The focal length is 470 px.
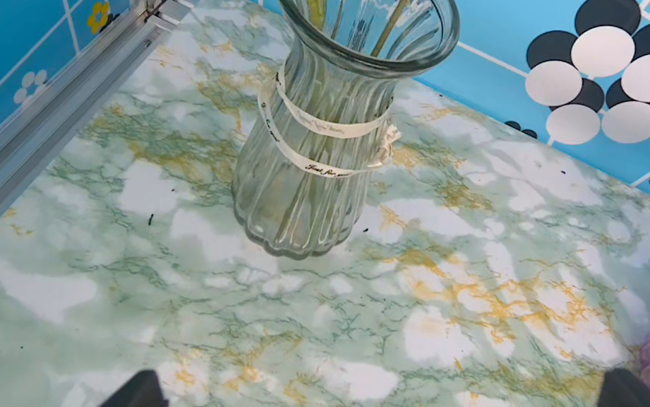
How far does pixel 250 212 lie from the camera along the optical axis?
0.358m

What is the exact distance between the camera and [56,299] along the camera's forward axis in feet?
1.119

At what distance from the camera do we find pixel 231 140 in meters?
0.428

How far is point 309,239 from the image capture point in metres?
0.360

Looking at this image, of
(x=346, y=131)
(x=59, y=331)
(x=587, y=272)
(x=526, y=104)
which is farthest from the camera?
(x=526, y=104)

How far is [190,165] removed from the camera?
407 mm

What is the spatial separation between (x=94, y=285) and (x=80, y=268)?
16 millimetres

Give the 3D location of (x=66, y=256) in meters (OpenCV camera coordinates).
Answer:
(-0.174, 0.030, 0.354)

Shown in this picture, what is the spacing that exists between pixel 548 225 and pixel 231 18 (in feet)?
1.273

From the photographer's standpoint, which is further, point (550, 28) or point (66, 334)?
point (550, 28)

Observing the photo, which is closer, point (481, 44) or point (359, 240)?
point (359, 240)

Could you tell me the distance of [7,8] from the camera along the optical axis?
14.32 inches

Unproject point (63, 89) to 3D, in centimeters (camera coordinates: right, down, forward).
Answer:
(-23.0, -9.8, 43.7)

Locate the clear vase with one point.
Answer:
(312, 167)

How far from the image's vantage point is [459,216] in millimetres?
451

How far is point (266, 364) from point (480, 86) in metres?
0.342

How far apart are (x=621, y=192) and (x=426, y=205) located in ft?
0.847

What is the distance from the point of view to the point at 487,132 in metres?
0.513
